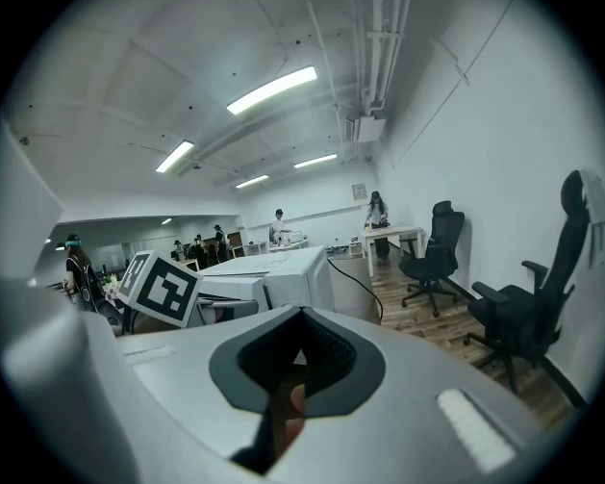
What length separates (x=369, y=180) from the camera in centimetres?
443.1

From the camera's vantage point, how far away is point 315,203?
5048 mm

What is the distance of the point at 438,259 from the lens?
3.704 ft

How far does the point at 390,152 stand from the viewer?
268.2cm

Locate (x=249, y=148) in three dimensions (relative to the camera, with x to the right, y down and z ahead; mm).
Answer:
(-1425, -2487, 3360)

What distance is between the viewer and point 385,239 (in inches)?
125.73

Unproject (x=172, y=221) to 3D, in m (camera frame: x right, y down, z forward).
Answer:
(-5.419, -0.803, 4.872)

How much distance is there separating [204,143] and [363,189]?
15.825 feet

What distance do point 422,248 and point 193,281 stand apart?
9.778 feet

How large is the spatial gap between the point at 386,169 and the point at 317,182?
233.5 centimetres

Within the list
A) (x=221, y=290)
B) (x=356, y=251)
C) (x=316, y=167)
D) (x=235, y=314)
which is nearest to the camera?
(x=235, y=314)

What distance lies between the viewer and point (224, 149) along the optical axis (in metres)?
3.11

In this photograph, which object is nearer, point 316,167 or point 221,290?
point 221,290

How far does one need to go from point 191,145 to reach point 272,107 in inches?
65.01

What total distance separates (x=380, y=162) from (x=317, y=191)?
7.424ft

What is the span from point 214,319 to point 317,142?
4.53 metres

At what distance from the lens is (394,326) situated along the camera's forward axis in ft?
3.83

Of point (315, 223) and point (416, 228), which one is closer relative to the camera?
point (416, 228)

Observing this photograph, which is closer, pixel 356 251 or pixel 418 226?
pixel 418 226

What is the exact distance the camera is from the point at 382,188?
396.2cm

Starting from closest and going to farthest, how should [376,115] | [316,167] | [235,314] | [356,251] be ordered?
[235,314]
[376,115]
[356,251]
[316,167]

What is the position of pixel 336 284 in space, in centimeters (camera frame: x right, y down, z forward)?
(18.8, 23.8, 78.7)

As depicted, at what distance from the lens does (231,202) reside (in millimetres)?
5417
